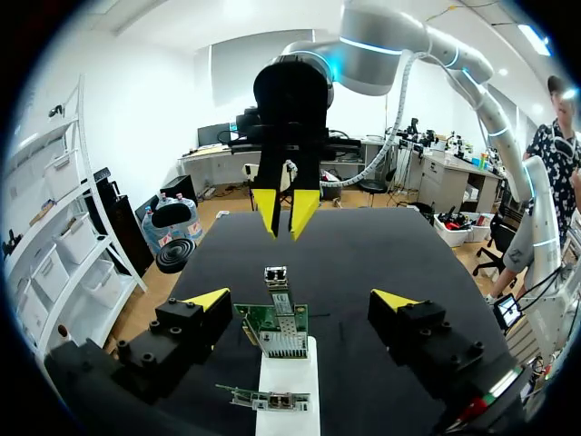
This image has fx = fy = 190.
> Please give distance of the point at (325, 297) from the point at (165, 287). In m, please. Just the number.
1.53
> Please give distance of the point at (365, 136) from the point at (400, 145). In m, please. Just the number.
0.56
> Please give distance of the point at (321, 344) from the point at (341, 375). In m, please. Just the number.
0.06
